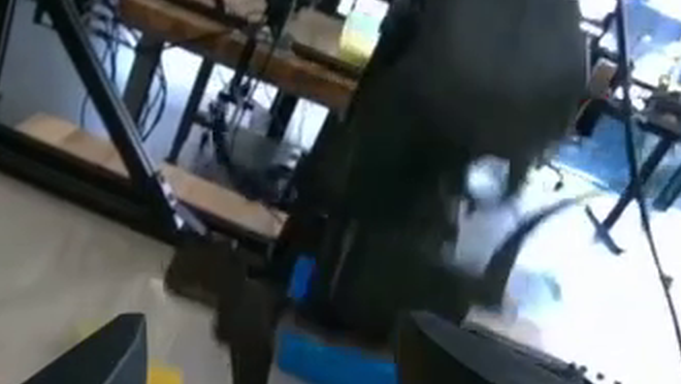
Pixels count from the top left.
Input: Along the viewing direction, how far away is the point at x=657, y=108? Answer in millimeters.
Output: around 4124 mm
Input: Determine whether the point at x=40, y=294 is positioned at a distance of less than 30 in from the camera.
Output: yes
